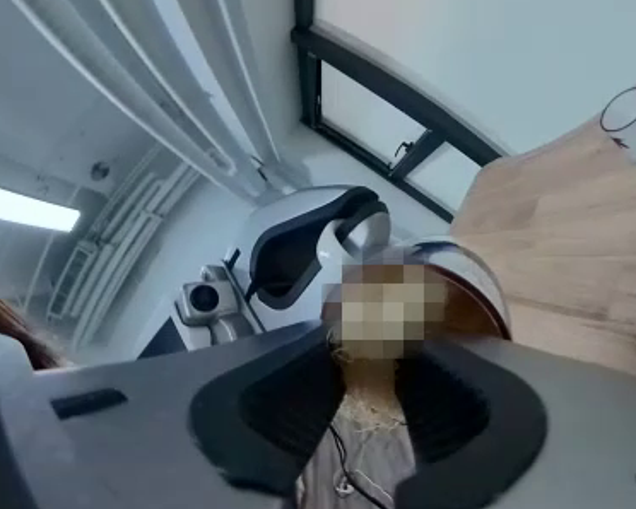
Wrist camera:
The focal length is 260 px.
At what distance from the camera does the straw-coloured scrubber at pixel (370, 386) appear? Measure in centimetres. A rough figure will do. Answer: Roughly 11 cm.
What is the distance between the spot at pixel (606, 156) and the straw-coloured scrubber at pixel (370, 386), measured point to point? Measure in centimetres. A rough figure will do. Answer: Estimated: 51 cm.
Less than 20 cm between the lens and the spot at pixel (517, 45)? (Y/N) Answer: N
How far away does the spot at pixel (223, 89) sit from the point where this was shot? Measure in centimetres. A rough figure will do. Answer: 118 cm from the camera.
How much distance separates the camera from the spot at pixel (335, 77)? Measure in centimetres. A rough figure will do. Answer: Roughly 119 cm.
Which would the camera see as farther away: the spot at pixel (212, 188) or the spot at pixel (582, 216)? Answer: That's the spot at pixel (212, 188).
